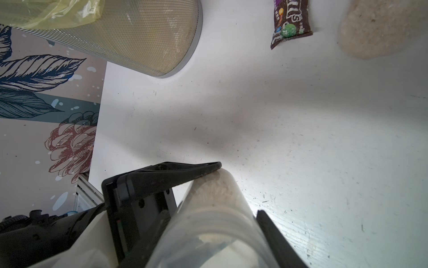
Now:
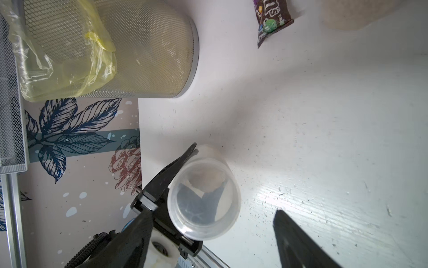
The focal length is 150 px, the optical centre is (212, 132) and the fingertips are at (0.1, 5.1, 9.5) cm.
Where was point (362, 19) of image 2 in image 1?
[375, 51]
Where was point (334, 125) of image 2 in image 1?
[329, 142]
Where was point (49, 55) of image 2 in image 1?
out of view
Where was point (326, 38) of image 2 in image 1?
[338, 59]
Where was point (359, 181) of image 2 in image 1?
[342, 196]
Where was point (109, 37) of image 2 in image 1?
out of view
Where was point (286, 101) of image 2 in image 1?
[287, 110]
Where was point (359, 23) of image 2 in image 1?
[372, 53]
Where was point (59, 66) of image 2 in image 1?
out of view
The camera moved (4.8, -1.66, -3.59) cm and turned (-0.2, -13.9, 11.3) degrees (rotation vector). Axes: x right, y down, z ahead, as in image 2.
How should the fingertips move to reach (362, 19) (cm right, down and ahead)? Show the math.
In image 1: (375, 51)
Lens distortion: small
With the camera's turn undone = (375, 51) rotated by (0.2, 13.9, -11.3) degrees = (455, -27)
Disparity in x = 455 - 362 = 93 px
Pixels from centre = 455 - 212 = 243 px
Depth = (focal length * move right - pixels from centre * move ahead) / disparity = (150 * 4.8 - 243 * (-3.59)) / 93 = (720 - (-872.37)) / 93 = 1592.37 / 93 = 17.1 cm
Right of the camera ~ 17.1 cm
Down from the camera ~ -11.9 cm
Offset = (right, down, depth) - fingertips = (17.1, -11.9, 17.1) - (0.1, 5.1, 9.5) = (17.0, -17.0, 7.6) cm
Between the fingers? no
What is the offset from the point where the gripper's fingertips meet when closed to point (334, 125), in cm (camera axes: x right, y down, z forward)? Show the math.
In image 1: (329, 142)
Lens distortion: small
With the camera's turn undone = (329, 142) rotated by (0.2, 13.9, -11.3) degrees = (402, 110)
Disparity in x = 402 - 334 = 68 px
Pixels from centre = 402 - 212 = 190 px
Depth = (focal length * move right - pixels from centre * move ahead) / disparity = (150 * 4.8 - 190 * (-3.59)) / 68 = (720 - (-682.1)) / 68 = 1402.1 / 68 = 20.6 cm
Right of the camera ~ 16.7 cm
Down from the camera ~ -0.8 cm
Offset = (right, down, depth) - fingertips = (16.7, -0.8, 20.6) - (0.1, 5.1, 9.5) = (16.6, -5.9, 11.1) cm
Between the fingers? no
